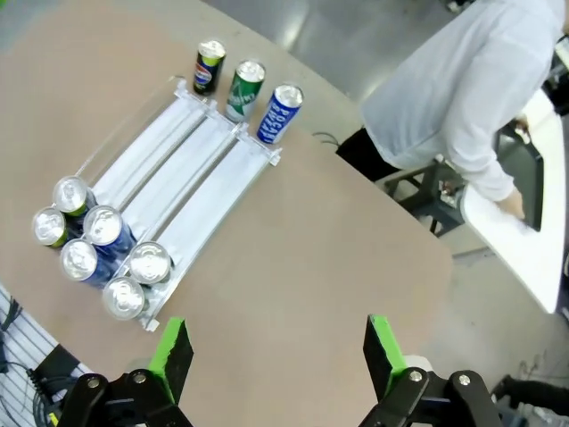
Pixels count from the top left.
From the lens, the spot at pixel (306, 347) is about 53 cm away.
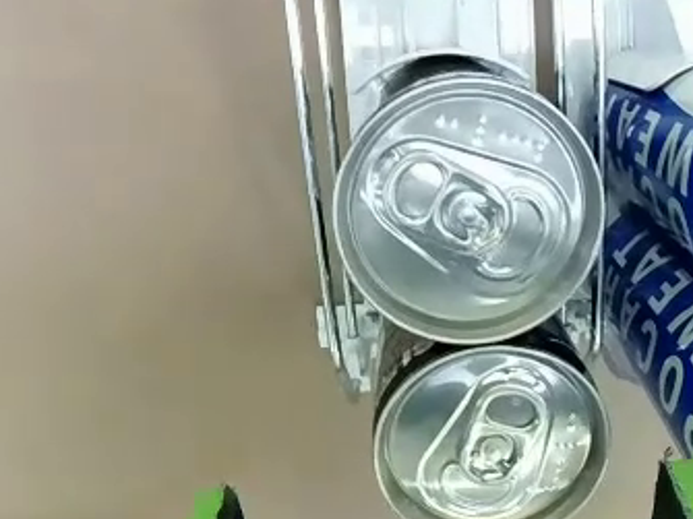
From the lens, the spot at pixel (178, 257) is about 28 cm away.
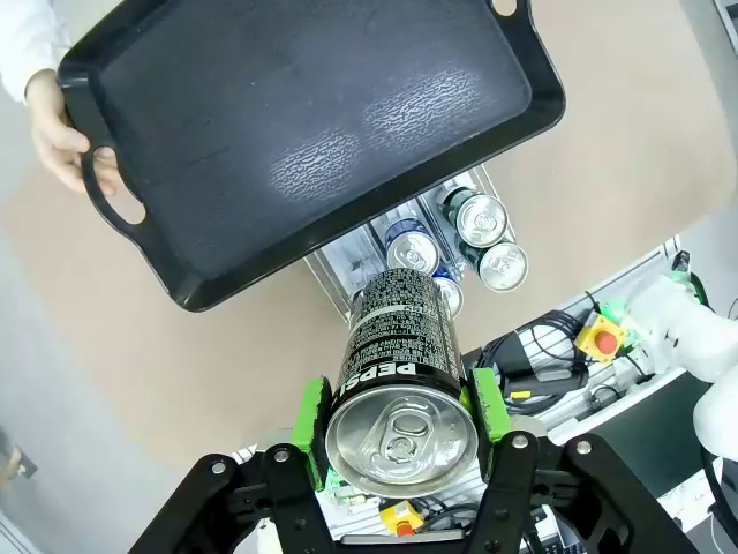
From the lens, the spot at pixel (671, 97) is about 47 cm away.
